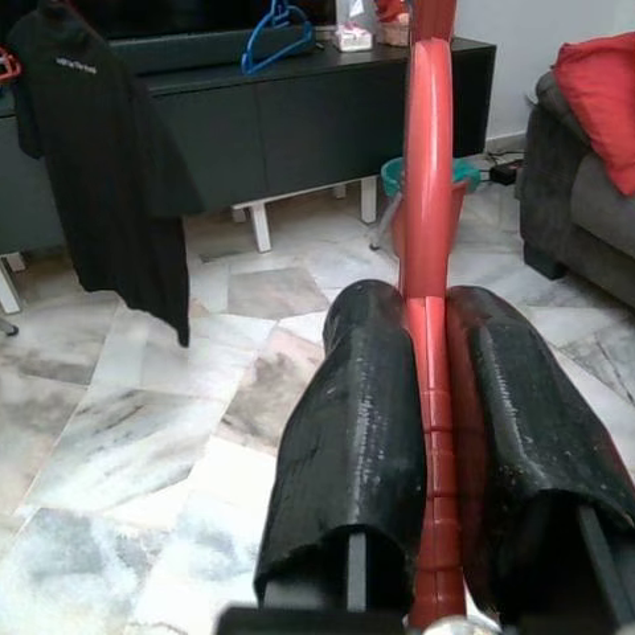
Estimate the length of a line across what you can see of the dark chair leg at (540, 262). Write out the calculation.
Actual size ~ 11.8 cm
Opposite edges: (524, 252), (563, 276)
Size in pixels = sqrt((563 - 524)**2 + (276 - 252)**2) = 46 px
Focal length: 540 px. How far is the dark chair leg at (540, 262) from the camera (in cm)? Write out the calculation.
Depth = focal length * actual size / size in pixels = 540 * 11.8 / 46 = 138.5 cm
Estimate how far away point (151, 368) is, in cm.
122.6
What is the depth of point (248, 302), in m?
1.412
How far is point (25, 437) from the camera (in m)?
1.075
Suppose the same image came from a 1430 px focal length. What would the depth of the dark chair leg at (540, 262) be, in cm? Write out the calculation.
Depth = focal length * actual size / size in pixels = 1430 * 11.8 / 46 = 366.8 cm
